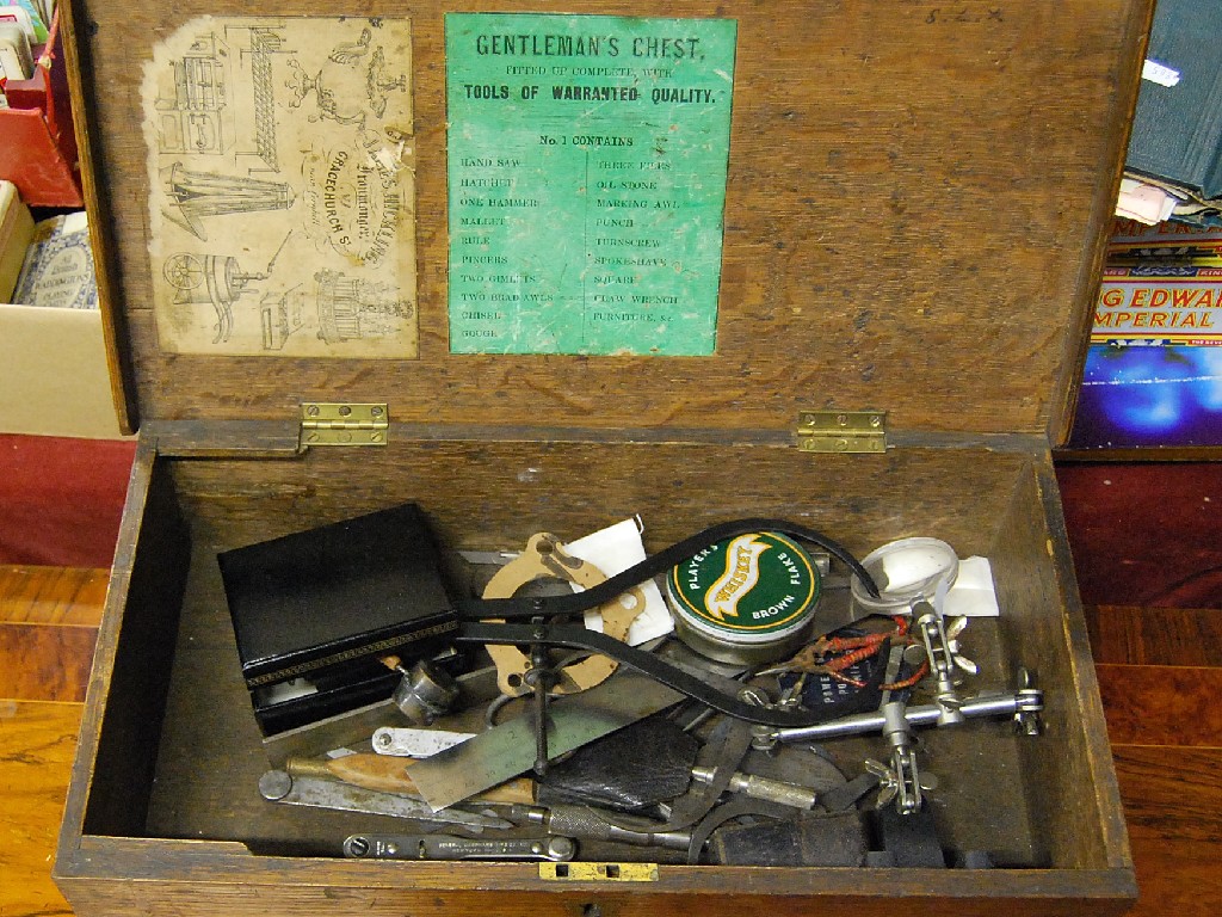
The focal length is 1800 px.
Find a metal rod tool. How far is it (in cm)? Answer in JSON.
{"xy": [456, 849], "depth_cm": 92.3}
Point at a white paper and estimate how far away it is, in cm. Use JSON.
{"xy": [615, 561], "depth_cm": 106.1}
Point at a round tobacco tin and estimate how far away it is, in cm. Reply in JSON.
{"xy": [746, 598], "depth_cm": 101.0}
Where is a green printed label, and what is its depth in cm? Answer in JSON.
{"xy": [586, 183], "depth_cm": 96.5}
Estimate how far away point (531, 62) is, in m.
0.939
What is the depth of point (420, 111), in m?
0.949
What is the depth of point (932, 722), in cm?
99.0
